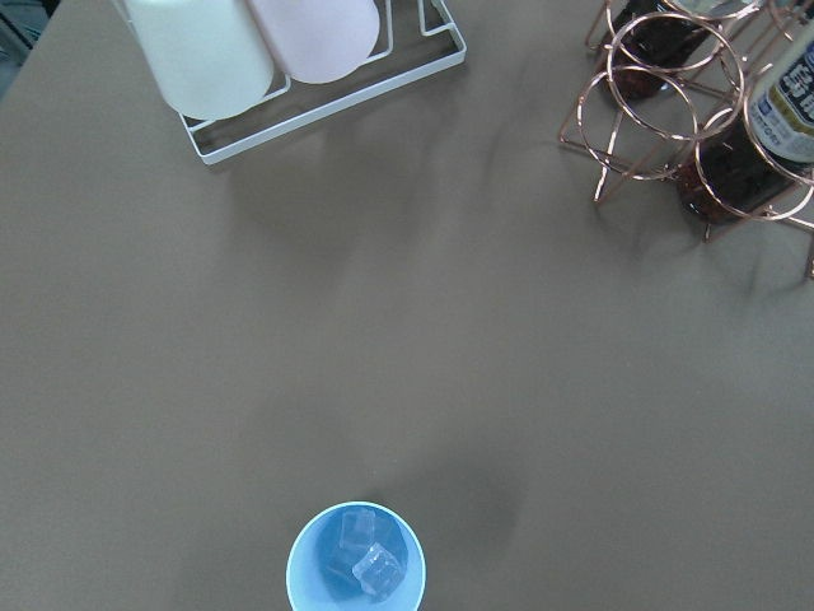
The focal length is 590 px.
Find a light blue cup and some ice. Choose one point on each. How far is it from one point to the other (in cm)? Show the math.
Light blue cup: pixel (309, 592), depth ≈ 35.2 cm
Ice: pixel (379, 573), depth ≈ 38.6 cm
Gap across the image ≈ 4.0 cm
Depth gap = 38.6 - 35.2 = 3.4 cm
Straight-line distance = √(gap across the image² + depth gap²) = √(4.0² + 3.4²) = 5.2 cm
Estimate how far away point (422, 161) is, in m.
0.462
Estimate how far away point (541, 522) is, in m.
0.412
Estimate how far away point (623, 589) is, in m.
0.405
